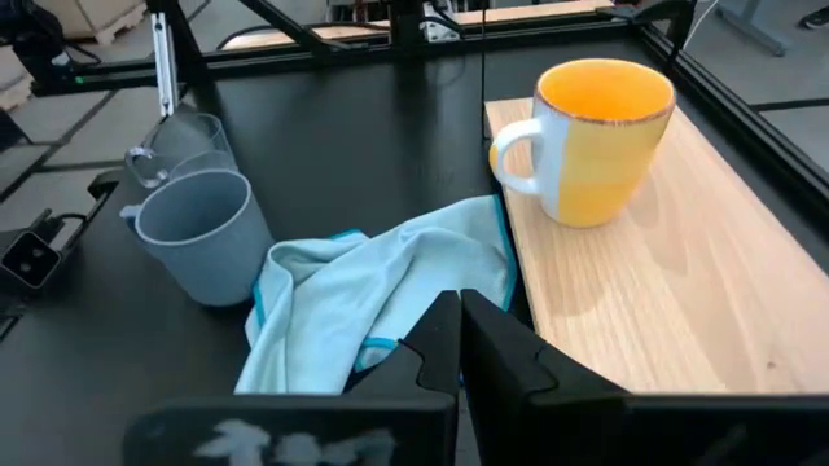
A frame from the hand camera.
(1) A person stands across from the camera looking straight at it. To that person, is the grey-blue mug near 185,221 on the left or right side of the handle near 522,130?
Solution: right
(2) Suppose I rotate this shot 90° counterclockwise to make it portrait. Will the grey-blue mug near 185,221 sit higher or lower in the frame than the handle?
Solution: lower
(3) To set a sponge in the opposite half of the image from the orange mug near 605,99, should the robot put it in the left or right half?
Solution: left
